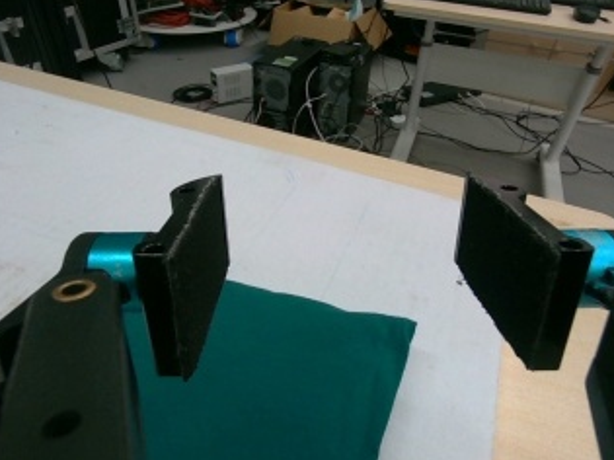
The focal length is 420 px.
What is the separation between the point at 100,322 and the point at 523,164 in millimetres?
1998

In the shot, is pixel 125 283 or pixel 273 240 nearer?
pixel 125 283

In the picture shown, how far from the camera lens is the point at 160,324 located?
0.081 metres

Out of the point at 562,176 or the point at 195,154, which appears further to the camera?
the point at 562,176

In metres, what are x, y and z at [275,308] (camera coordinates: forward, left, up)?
(0.278, 0.020, -0.052)

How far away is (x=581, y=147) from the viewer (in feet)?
6.291

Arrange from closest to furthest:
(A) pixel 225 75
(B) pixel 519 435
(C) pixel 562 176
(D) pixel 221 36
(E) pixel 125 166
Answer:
(B) pixel 519 435
(E) pixel 125 166
(C) pixel 562 176
(A) pixel 225 75
(D) pixel 221 36

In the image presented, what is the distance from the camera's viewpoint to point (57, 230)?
0.345 m

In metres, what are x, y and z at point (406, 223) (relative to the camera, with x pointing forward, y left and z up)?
(0.374, -0.088, 0.006)

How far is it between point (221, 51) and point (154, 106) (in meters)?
2.392

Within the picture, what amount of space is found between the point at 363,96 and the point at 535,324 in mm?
1956

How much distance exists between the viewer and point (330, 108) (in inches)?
70.12

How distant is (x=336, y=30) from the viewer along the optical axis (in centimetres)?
233.8

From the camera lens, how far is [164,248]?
0.260 feet

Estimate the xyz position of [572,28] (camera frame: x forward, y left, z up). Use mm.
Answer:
(1078, -683, 520)

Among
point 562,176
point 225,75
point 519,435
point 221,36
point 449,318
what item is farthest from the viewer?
point 221,36

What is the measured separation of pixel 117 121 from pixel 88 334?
49.3cm

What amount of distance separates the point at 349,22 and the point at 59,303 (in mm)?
2575

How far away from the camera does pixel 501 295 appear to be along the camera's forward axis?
0.095 metres

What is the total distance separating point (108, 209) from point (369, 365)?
0.264m

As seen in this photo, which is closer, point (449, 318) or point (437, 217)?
point (449, 318)

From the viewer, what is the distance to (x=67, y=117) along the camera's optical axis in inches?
19.59

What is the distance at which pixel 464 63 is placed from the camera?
1.651 metres
